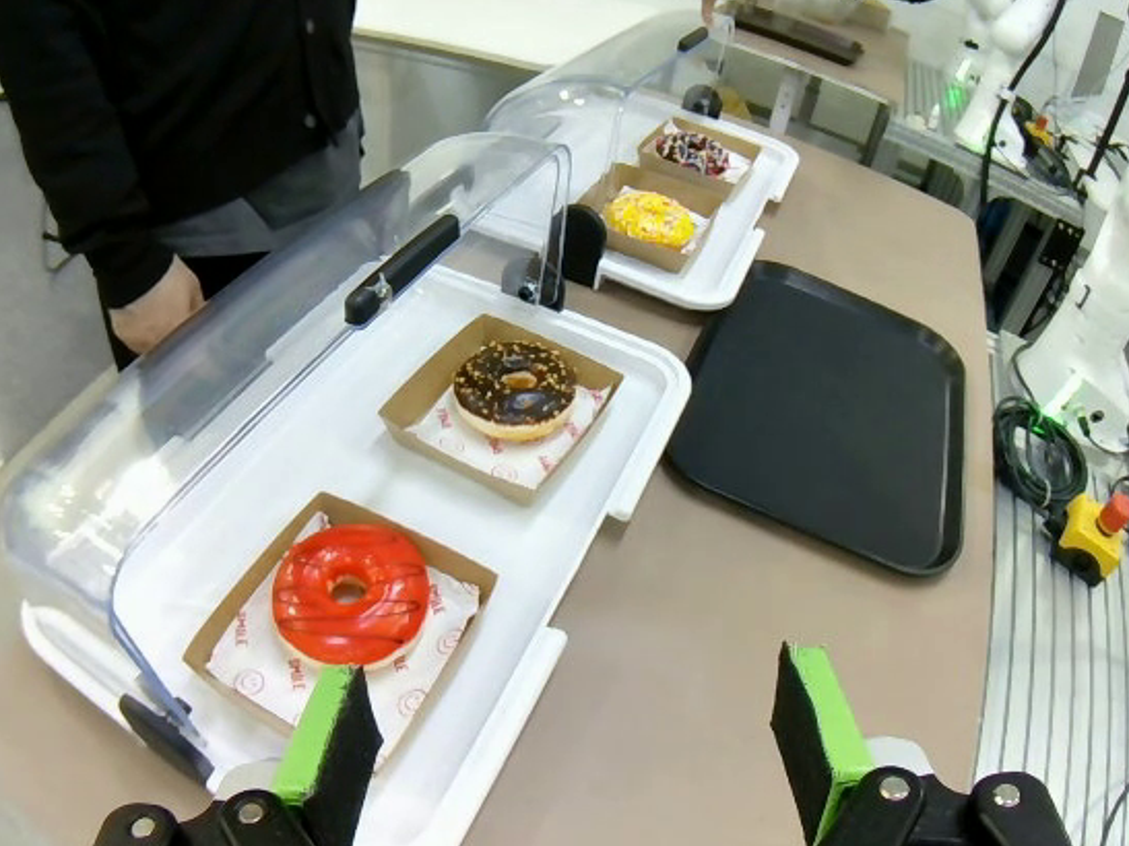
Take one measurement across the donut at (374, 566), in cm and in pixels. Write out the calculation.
Physical size ≈ 9.1 cm
Opposite edges: (273, 595), (428, 595)
Apparent size = 428 - 273 = 155 px
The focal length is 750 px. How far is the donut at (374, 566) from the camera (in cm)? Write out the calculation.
Distance from the camera = focal length × physical size / apparent size = 750 × 9.1 / 155 = 44.0 cm
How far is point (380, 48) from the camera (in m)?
1.275
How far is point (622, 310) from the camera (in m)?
0.682
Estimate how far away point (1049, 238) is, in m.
1.649
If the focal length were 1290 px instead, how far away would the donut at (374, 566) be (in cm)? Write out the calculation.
Distance from the camera = focal length × physical size / apparent size = 1290 × 9.1 / 155 = 75.7 cm
